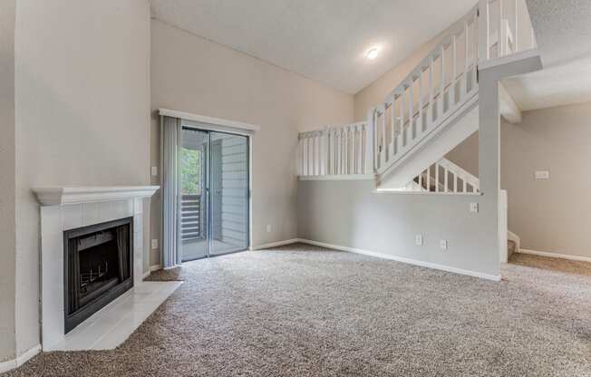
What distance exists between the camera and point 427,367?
1780mm

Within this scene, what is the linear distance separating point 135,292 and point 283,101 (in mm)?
3758

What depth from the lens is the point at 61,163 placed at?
222cm

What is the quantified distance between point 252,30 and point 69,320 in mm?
4043

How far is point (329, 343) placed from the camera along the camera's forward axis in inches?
80.3

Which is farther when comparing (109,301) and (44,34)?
(109,301)

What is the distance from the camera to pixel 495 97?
3.38 m

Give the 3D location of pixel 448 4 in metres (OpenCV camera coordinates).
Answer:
(2.46, -2.95, 4.92)

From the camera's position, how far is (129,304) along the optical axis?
272 centimetres

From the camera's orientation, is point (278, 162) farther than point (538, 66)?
Yes

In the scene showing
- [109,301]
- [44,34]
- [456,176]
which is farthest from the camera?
[456,176]

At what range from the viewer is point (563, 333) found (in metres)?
2.21

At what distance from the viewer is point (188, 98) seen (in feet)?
13.5

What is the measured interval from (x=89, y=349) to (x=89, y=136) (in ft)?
5.36

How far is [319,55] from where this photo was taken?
17.4 feet

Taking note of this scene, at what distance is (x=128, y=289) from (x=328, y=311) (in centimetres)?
200

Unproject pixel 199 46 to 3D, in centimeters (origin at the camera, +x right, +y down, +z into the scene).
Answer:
(-134, -198, 427)

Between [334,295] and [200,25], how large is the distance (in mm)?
3797

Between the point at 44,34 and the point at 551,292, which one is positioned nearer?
the point at 44,34

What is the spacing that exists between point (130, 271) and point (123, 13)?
8.48 ft

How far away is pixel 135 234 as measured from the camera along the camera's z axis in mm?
3238

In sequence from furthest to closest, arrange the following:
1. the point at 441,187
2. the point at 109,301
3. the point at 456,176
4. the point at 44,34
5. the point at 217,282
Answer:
the point at 441,187, the point at 456,176, the point at 217,282, the point at 109,301, the point at 44,34

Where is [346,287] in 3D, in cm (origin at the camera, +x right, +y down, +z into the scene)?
(53, 103, 316)
